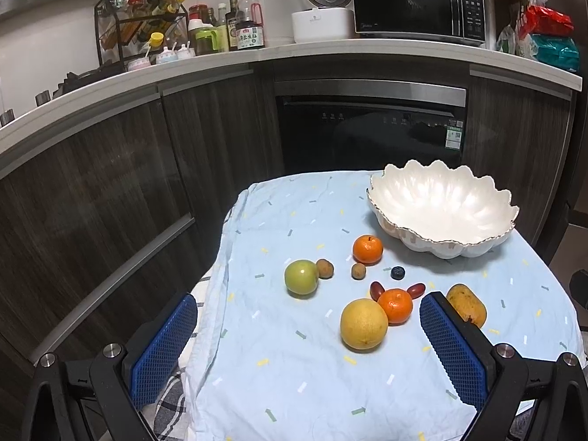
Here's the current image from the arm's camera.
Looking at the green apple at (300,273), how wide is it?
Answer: ~4.4 cm
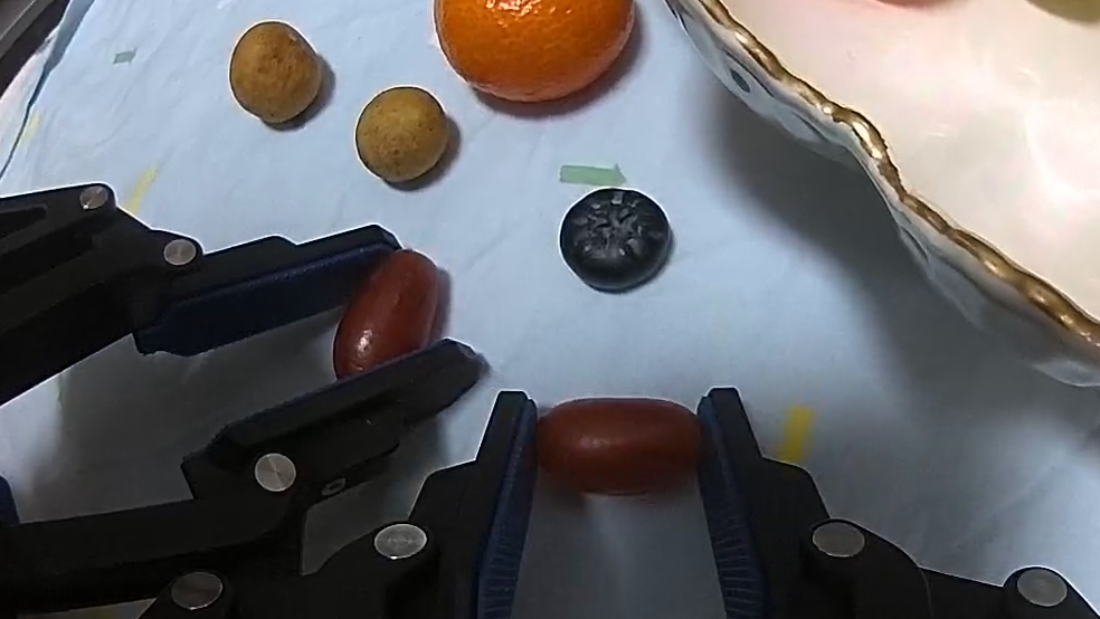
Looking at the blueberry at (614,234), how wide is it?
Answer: ~2.1 cm
